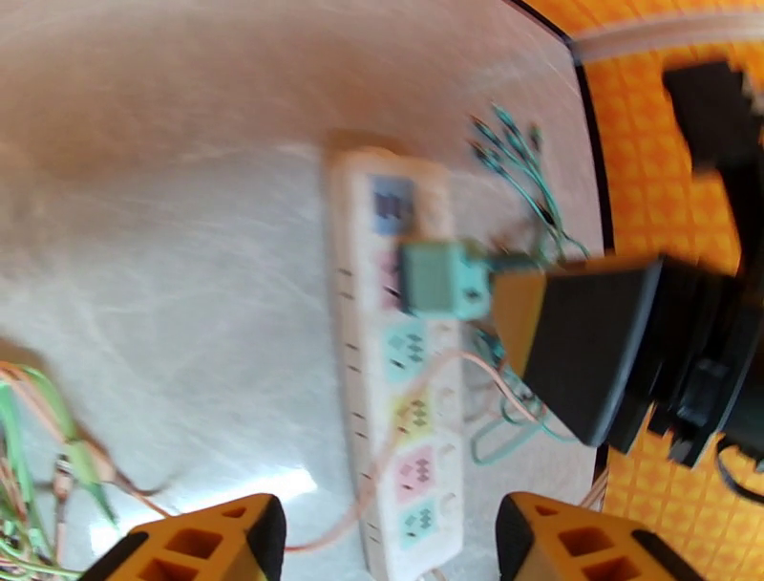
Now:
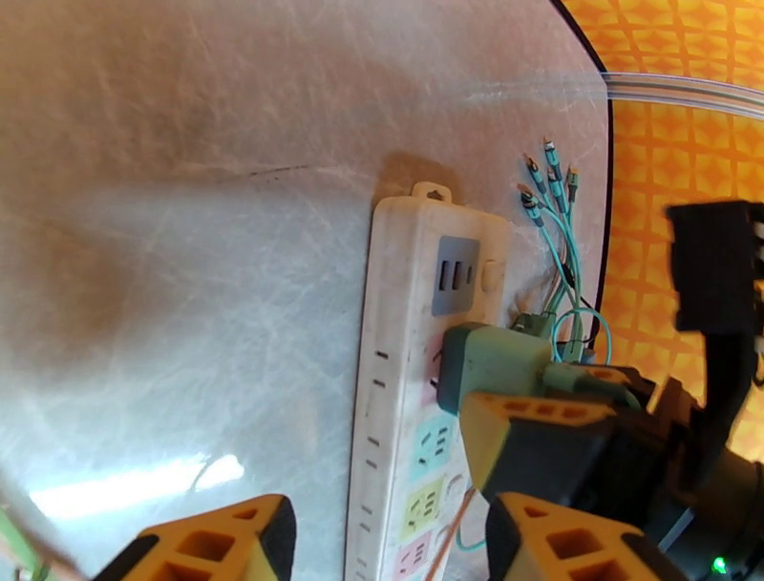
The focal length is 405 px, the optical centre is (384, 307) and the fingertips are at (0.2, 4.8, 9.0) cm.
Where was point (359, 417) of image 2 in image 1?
[338, 328]
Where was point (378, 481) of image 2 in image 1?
[360, 382]
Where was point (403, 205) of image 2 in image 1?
[340, 159]
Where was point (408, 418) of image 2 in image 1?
[368, 317]
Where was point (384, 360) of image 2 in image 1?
[348, 277]
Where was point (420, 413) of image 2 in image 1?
[380, 315]
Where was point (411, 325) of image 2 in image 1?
[356, 243]
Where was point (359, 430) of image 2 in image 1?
[340, 340]
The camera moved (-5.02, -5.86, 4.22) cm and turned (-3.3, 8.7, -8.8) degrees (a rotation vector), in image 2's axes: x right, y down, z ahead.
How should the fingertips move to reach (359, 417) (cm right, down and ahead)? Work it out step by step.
Match in image 1: (338, 328)
Lens distortion: small
Corrected for the turn = (338, 328) rotated by (3.3, -8.7, 8.8) degrees = (273, 293)
Shift in y = 293 − 417 = -124 px
Pixels from centre = 293 − 307 = -14 px
Depth = (focal length × move down − pixels from centre × move ahead) ÷ shift = (405 × (-5.86) − (-14) × 4.22) ÷ (-124) = (-2373.3 − (-59.08)) ÷ (-124) = -2314.22 ÷ (-124) = 18.7 cm
Right of the camera ≈ -1.2 cm
Down from the camera ≈ 5.2 cm
Offset = (right, down, depth) − fingertips = (-1.2, 5.2, 18.7) − (0.2, 4.8, 9.0) = (-1.4, 0.4, 9.7) cm
Between the fingers? no
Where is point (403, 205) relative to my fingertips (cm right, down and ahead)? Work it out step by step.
Match in image 1: (340, 159)
Lens distortion: small
Corrected for the turn = (340, 159) rotated by (3.3, -8.7, 8.8) degrees = (301, 118)
Shift in x = 301 − 403 = -102 px
Pixels from centre = 301 − 384 = -83 px
Depth = (focal length × move right − pixels from centre × move ahead) ÷ shift = (405 × (-5.02) − (-83) × 4.22) ÷ (-102) = (-2033.1 − (-350.26)) ÷ (-102) = -1682.84 ÷ (-102) = 16.5 cm
Right of the camera = (x − centre x) × depth ÷ focal length = (403 − 384) × 16.5 ÷ 405 = 0.8 cm
Down from the camera = (y − centre y) × depth ÷ focal length = (205 − 307) × 16.5 ÷ 405 = -4.2 cm
Offset = (right, down, depth) − fingertips = (0.8, -4.2, 16.5) − (0.2, 4.8, 9.0) = (0.6, -9.0, 7.5) cm
Between the fingers? no
